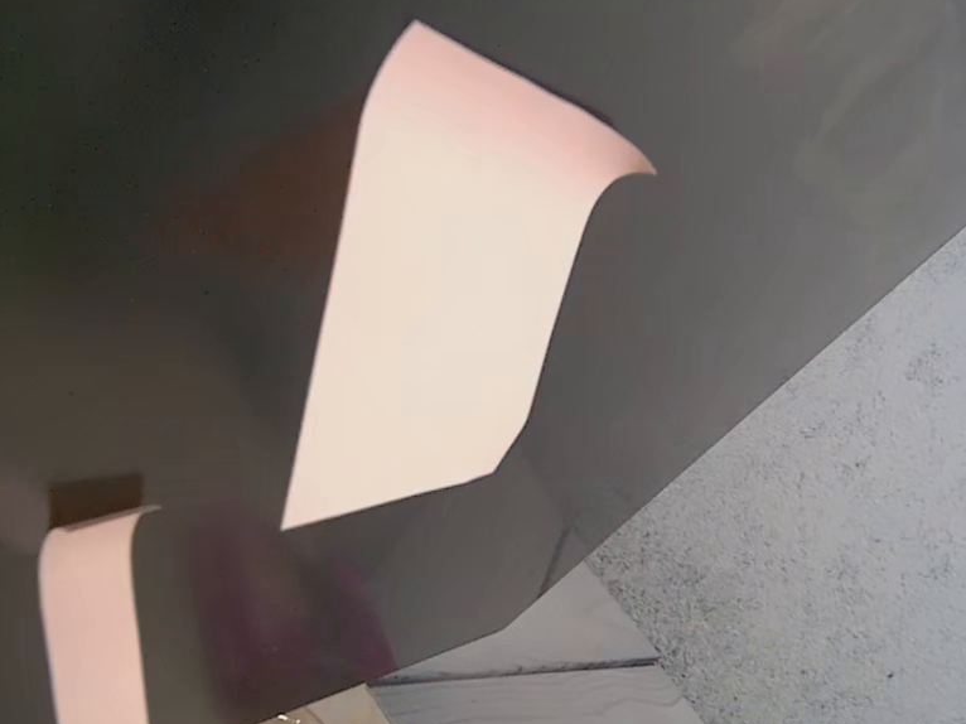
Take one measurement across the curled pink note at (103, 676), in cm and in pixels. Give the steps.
Physical size ~ 1.9 cm
Endpoints: (50, 679), (144, 675)
Apparent size = sqrt((144 - 50)**2 + (679 - 675)**2) = 94 px
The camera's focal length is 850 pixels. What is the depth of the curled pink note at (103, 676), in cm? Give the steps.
Depth = focal length * physical size / apparent size = 850 * 1.9 / 94 = 17.2 cm
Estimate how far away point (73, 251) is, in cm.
11.3
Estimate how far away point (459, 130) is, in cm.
13.8
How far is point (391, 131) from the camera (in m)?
0.129
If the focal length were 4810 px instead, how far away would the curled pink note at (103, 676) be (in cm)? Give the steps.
Depth = focal length * physical size / apparent size = 4810 * 1.9 / 94 = 97.2 cm
